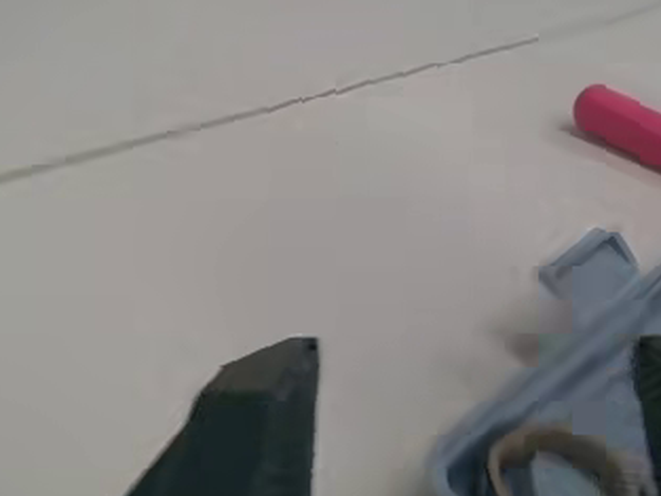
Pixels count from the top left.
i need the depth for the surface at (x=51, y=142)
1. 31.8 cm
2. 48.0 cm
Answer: 1.
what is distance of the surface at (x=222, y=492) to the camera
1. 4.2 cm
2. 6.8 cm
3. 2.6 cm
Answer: 2.
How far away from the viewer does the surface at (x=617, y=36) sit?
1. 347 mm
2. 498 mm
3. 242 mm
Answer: 2.
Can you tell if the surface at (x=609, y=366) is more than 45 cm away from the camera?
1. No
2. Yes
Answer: 1.
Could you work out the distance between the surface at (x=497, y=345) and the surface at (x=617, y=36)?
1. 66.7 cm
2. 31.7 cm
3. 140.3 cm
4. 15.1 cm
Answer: 2.
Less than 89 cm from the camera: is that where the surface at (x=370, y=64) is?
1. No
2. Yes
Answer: 2.
